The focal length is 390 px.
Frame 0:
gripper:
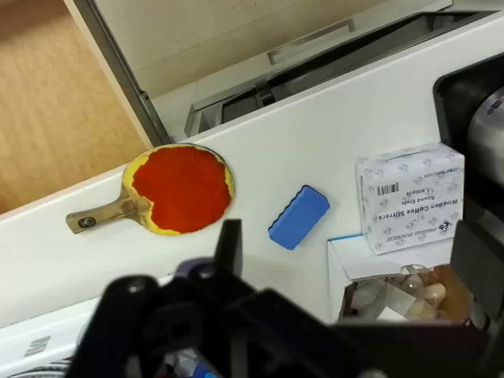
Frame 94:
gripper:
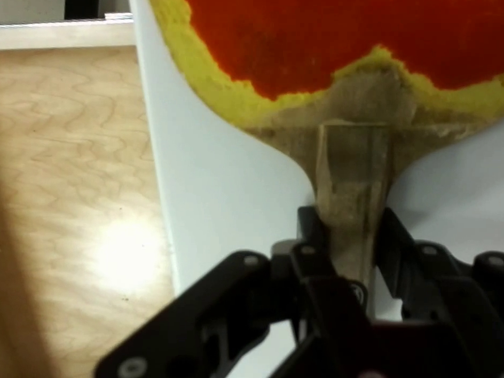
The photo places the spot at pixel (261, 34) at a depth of 0.131 metres.
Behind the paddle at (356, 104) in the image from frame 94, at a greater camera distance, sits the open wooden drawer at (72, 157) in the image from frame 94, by 0.226 metres.
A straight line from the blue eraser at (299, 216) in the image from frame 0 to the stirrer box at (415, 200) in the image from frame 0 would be 0.186 metres long.
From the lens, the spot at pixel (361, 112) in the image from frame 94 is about 0.136 metres away.
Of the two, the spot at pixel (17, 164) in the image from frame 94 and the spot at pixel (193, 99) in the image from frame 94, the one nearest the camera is the spot at pixel (193, 99) in the image from frame 94.
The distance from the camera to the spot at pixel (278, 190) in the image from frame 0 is 0.652 metres.
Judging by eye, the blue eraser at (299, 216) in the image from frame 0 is 0.658 metres from the camera.
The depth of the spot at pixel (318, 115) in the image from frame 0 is 0.600 metres.
